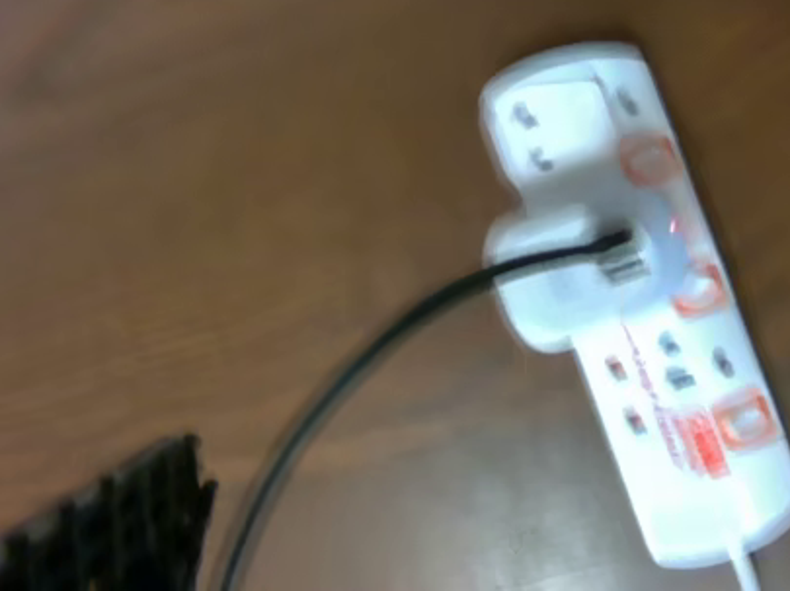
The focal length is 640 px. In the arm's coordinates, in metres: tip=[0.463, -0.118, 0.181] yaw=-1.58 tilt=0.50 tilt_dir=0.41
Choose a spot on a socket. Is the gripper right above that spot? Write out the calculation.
Socket: at (654, 311)
Spot straight below the gripper: (573, 346)
Offset right in the picture: about 0.028 m
Offset up in the picture: about 0.012 m
Picture right, in the arm's axes = (cos(yaw), sin(yaw)) = (cos(-1.58), sin(-1.58)) = (-0.009, -1.000)
Picture up, in the arm's axes = (-sin(yaw), cos(yaw)) = (1.000, -0.009)
Move = offset right * picture right + offset up * picture up = 0.028 * (-0.009, -1.000) + 0.012 * (1.000, -0.009) = (0.012, -0.028) m
New position = tip + move = (0.463, -0.118) + (0.012, -0.028) = (0.475, -0.146) m
Length of the move = sqrt(0.012^2 + (-0.028)^2) = 0.030 m
Lined up (within 0.02 m)? 0.030 >= 0.02, so no
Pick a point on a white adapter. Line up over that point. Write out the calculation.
White adapter: at (558, 264)
Spot straight below the gripper: (573, 346)
Offset right in the picture: about -0.005 m
Offset up in the picture: about 0.029 m
Picture right, in the arm's axes = (cos(yaw), sin(yaw)) = (cos(-1.58), sin(-1.58)) = (-0.009, -1.000)
Picture up, in the arm's axes = (-sin(yaw), cos(yaw)) = (1.000, -0.009)
Move = offset right * picture right + offset up * picture up = -0.005 * (-0.009, -1.000) + 0.029 * (1.000, -0.009) = (0.029, 0.005) m
New position = tip + move = (0.463, -0.118) + (0.029, 0.005) = (0.492, -0.113) m
Length of the move = sqrt(0.029^2 + 0.005^2) = 0.029 m
Lined up to begin with (within 0.02 m)? 0.029 >= 0.02, so no
